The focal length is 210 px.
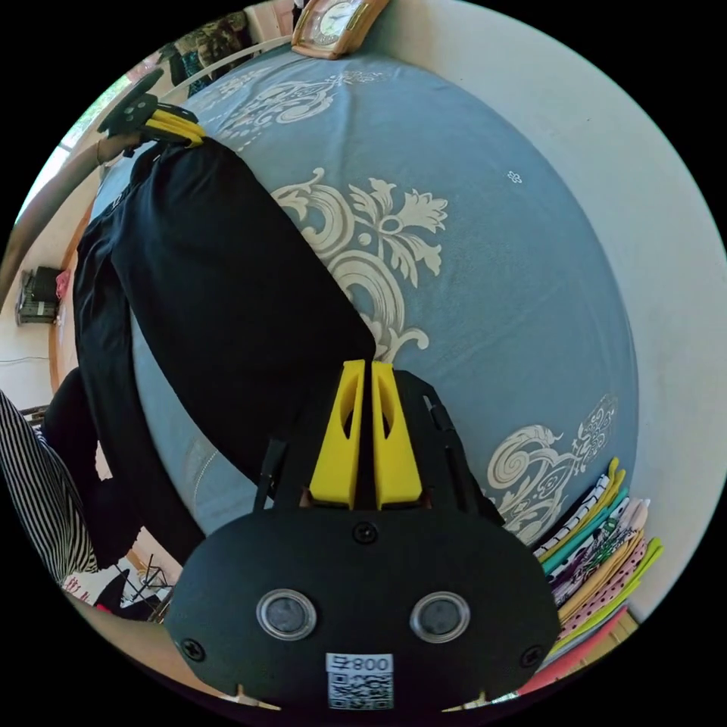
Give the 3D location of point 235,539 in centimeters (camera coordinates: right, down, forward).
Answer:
(-3.3, 4.4, 3.9)

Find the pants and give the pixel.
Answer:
[227, 303]

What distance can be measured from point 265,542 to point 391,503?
3.9cm

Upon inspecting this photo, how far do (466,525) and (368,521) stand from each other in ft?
0.088

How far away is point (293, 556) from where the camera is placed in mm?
38

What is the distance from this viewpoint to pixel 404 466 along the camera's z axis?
0.067 m

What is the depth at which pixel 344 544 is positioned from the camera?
0.137 ft

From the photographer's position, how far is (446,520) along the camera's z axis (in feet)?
0.150

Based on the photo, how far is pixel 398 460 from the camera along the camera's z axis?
0.226 feet

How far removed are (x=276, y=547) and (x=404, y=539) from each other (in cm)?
3.2

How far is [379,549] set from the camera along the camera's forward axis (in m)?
0.041

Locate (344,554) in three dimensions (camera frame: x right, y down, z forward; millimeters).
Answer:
(-4, 44, 39)

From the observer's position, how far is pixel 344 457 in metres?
0.069

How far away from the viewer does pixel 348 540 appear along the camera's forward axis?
0.042m

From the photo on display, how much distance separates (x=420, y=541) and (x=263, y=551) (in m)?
0.039
